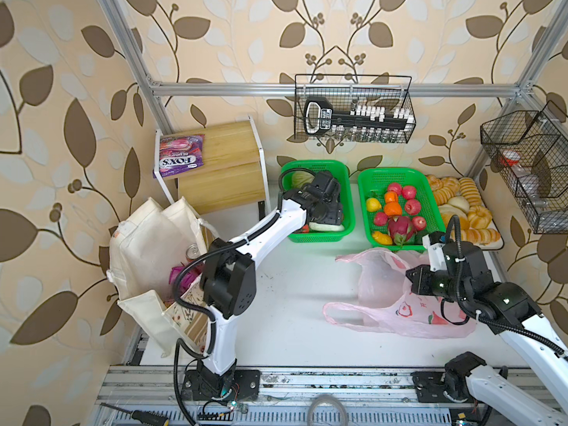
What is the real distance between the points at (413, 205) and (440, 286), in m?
0.50
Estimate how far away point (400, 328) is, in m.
0.70
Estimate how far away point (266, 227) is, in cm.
56.9
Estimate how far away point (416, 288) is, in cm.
64.0
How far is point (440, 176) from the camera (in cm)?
119.6
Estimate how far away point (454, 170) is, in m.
1.21
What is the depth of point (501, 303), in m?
0.48
